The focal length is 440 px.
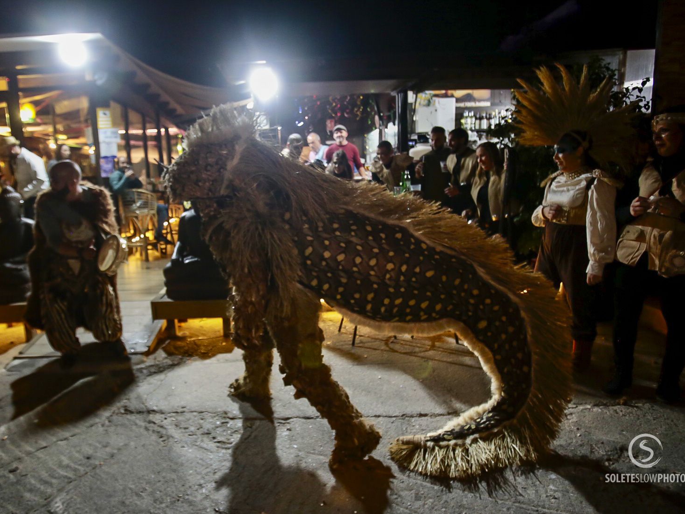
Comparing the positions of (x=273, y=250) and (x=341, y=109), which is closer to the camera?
(x=273, y=250)

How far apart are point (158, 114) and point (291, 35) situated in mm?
5526

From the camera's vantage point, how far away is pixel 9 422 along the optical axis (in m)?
2.67

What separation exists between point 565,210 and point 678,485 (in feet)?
5.37

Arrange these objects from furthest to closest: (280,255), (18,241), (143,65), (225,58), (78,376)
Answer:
(143,65) > (225,58) > (18,241) > (78,376) > (280,255)

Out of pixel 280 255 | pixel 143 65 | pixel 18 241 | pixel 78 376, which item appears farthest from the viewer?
pixel 143 65

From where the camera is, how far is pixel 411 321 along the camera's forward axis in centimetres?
212

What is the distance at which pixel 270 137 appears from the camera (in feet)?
7.08

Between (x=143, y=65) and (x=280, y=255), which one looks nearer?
(x=280, y=255)

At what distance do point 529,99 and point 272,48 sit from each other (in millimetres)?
5614

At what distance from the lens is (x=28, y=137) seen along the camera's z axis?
27.1 feet

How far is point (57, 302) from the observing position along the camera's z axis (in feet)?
10.8

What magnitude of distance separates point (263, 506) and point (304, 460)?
1.17ft

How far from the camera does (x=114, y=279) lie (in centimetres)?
355

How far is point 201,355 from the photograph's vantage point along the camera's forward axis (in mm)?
3689

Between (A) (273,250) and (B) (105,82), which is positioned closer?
(A) (273,250)

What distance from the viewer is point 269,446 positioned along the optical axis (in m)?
2.40

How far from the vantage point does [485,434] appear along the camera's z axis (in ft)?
7.09

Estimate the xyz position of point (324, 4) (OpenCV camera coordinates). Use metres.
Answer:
(-0.41, -5.55, 9.74)

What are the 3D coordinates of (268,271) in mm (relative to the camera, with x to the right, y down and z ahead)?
(-347, 69, 2055)

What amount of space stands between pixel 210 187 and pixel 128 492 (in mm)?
1476

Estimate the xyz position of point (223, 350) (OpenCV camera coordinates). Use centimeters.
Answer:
(-104, 81, 382)

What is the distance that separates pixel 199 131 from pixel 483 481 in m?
2.12
